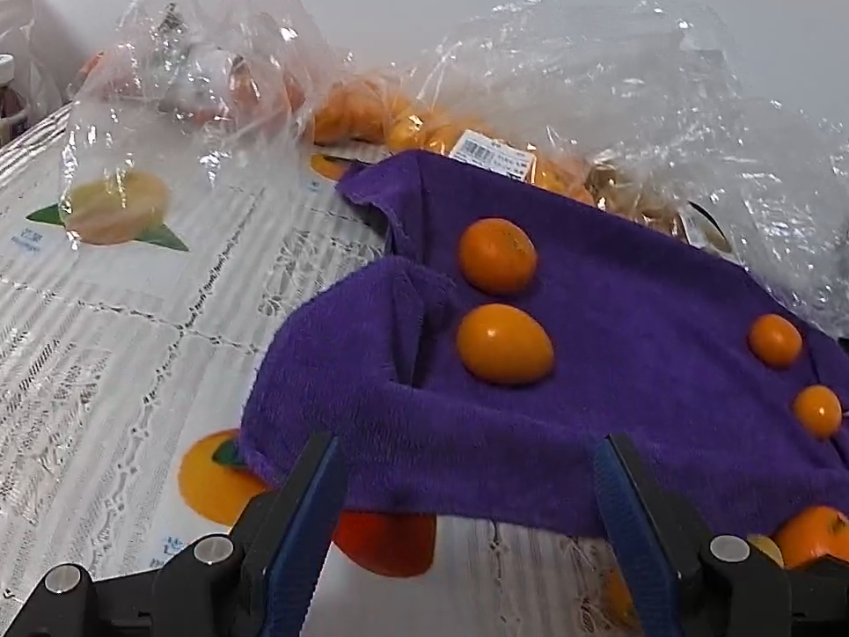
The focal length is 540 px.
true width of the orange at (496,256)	4 cm.
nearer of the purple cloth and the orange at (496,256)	The orange.
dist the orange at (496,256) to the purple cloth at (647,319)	12 cm.
